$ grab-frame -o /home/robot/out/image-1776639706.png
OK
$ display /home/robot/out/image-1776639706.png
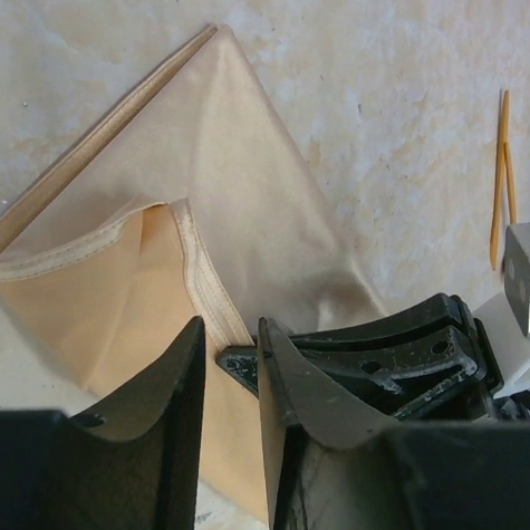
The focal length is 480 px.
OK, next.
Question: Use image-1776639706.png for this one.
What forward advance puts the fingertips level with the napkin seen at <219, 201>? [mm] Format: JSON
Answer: {"answer_mm": 109}

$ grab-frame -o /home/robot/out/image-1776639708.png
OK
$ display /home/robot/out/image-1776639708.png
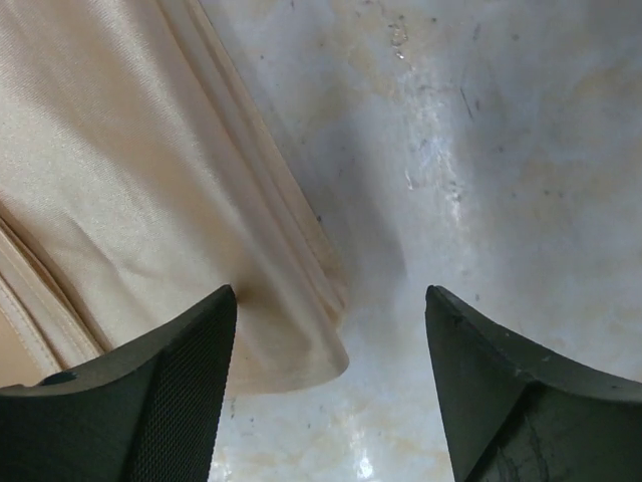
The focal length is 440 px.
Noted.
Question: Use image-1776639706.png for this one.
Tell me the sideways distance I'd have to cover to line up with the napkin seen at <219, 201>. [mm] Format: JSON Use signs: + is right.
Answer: {"right_mm": -7}

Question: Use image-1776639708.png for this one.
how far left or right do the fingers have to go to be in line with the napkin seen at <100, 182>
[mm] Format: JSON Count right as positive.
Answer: {"right_mm": -80}

